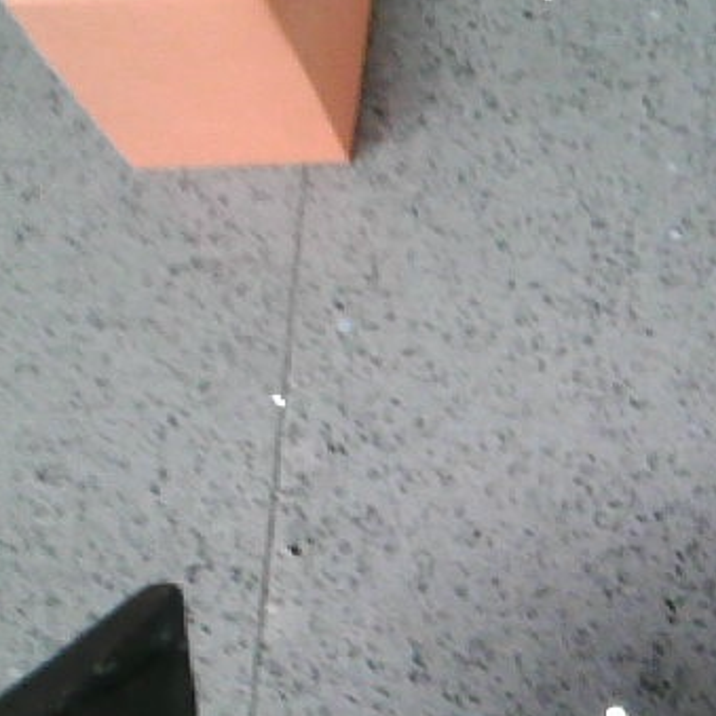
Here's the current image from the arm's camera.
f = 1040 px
[request] To line the hand up with the orange cube seen at (199, 7), how far left or right, and how far up or down? Reply in plain English.
[reply] The end effector points straight at the orange cube seen at (199, 7) after shifting 7.2 cm left and 6.3 cm up.
[request] Distance the end effector must still advance to draw even with the orange cube seen at (199, 7)? Reply in plain English.
[reply] The remaining forward travel before the fingers are even with the orange cube seen at (199, 7) is 13.9 cm.
